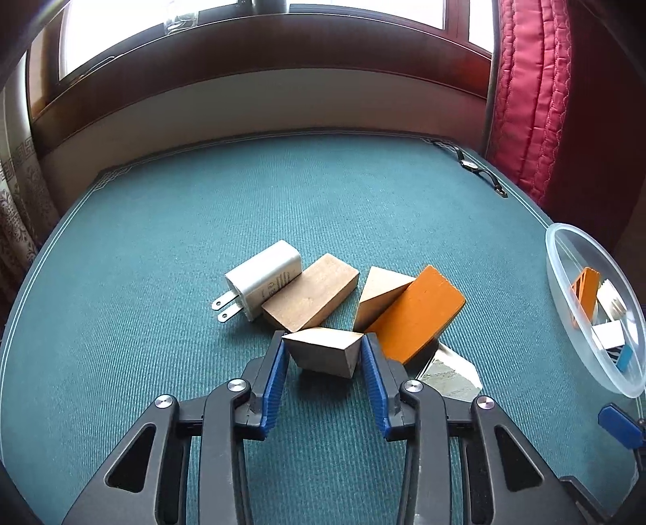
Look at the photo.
- i need the depth for point x=357, y=458
Reply in plain English.
- 3.8 inches from the camera.
- what's the real distance point x=273, y=254 to point x=155, y=244
Reply in plain English.
- 5.3 inches or so.
- Which is the more faraway one, point x=273, y=254 or point x=353, y=466? Reply in plain English.
- Point x=273, y=254 is farther.
- From point x=333, y=341, how far is point x=357, y=458? Reply in plain English.
- They're about 2.4 inches apart.
